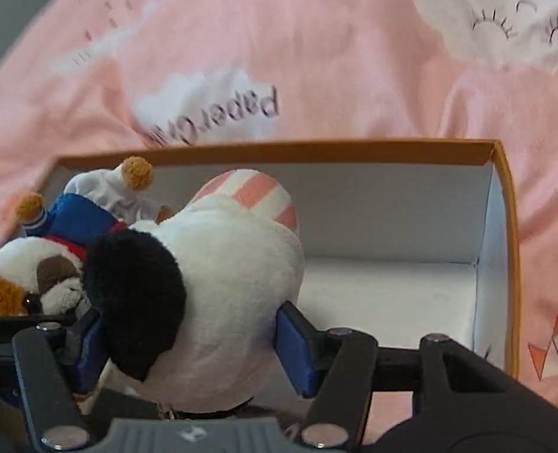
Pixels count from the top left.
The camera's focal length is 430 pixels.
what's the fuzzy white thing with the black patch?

a plush toy

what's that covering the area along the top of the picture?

that's a pink printed cloth with white patches and some lettering on it.

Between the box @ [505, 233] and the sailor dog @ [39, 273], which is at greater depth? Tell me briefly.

It's the box.

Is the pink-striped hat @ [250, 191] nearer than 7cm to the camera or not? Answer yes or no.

No.

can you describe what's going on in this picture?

a dark gripper is at the bottom, around a white stuffed toy with a black patch and a pink-striped top. another stuffed toy with blue and white on it is at the left, and behind them is an open box that's white inside with brown edges. it all sits on a pink patterned cloth.

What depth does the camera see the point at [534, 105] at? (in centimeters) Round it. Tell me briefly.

Close to 26cm.

